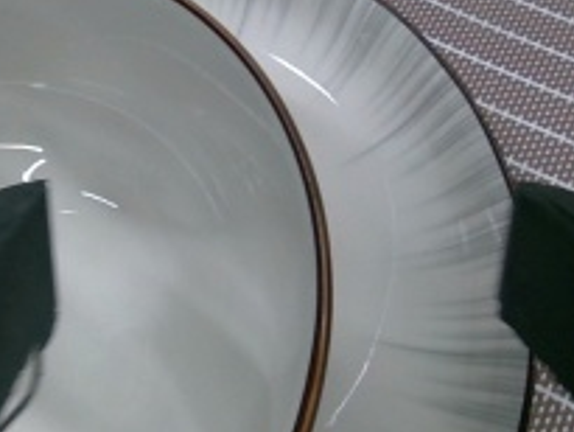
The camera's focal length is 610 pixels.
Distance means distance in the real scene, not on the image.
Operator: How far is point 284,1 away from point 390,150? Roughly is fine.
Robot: 48 millimeters
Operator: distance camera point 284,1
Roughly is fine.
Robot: 157 millimeters
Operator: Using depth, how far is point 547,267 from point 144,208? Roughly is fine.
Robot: 97 millimeters
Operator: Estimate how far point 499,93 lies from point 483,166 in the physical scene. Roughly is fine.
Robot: 50 millimeters
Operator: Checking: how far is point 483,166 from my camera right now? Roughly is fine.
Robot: 134 millimeters
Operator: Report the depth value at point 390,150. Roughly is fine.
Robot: 151 millimeters
